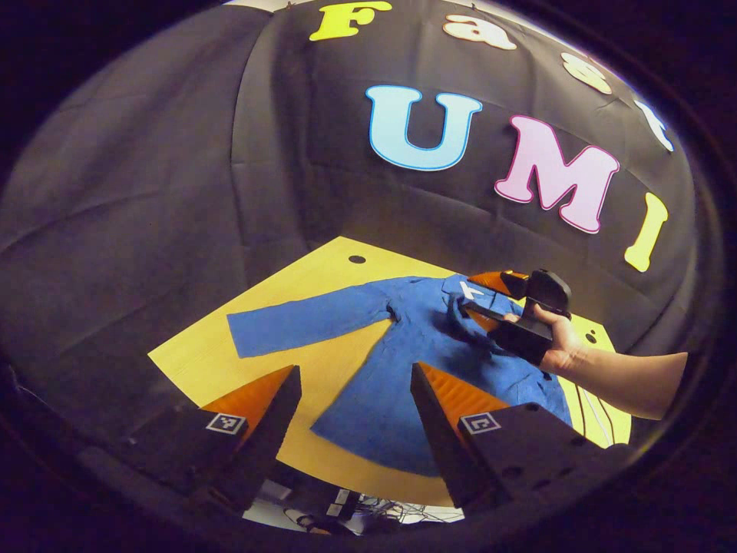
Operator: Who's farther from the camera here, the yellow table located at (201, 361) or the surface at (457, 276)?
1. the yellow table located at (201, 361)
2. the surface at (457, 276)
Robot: 2
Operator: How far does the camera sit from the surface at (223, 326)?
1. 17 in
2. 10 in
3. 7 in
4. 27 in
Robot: 1
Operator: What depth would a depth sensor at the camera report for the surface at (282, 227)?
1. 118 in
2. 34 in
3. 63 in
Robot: 2
